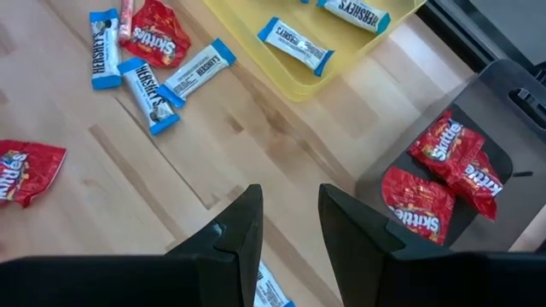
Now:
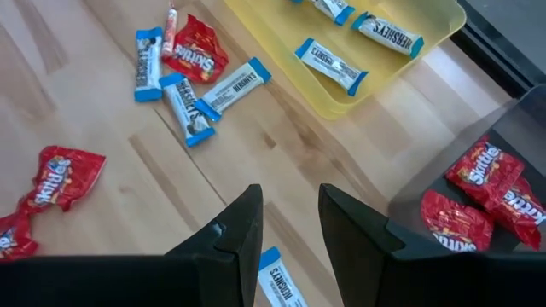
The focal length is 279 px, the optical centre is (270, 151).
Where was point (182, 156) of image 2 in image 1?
[148, 145]
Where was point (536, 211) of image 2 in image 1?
[493, 184]
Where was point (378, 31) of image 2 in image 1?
[344, 8]
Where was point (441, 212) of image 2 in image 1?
[406, 189]
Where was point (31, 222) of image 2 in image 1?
out of view
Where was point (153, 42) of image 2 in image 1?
[109, 25]
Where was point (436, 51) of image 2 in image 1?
[401, 27]
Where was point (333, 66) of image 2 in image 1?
[298, 46]
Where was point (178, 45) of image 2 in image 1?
[137, 28]
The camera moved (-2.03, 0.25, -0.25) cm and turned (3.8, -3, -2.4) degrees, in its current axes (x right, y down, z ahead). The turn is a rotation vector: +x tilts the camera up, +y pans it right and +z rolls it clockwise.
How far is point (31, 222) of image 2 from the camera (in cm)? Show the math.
In image 1: out of view, so can't triangulate
Estimated depth ≈ 28.9 cm
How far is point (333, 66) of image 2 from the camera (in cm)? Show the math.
In image 1: (298, 46)
Lens distortion: small
Without the rotation = (298, 46) rotated by (-3.8, 3, 2.4) degrees = (316, 68)
Disparity in x = 316 - 333 = -17 px
Pixels from centre = 316 - 270 = 46 px
Depth = (focal length * move right - pixels from centre * move ahead) / disparity = (279 * (-2.03) - 46 * (-0.25)) / (-17) = (-566.37 - (-11.5)) / (-17) = -554.87 / (-17) = 32.6 cm
